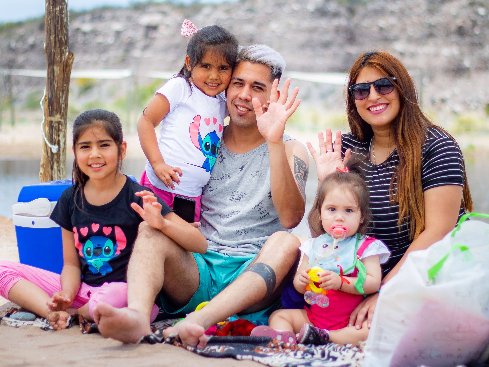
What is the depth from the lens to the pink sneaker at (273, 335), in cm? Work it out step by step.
Opposite edges: (251, 330), (297, 339)
Real size parallel to the image plane ≈ 21.0 cm
Size in the image = √((297 - 251)² + (339 - 330)²) = 47 px
Focal length ≈ 550 px
Depth = focal length · real size / size in the image = 550 · 21.0 / 47 = 245.7 cm
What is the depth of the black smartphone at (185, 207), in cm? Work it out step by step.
Opposite edges: (188, 197), (188, 222)
Real size parallel to the image plane ≈ 14.1 cm
Size in the image = 222 - 197 = 25 px
Depth = focal length · real size / size in the image = 550 · 14.1 / 25 = 310.2 cm
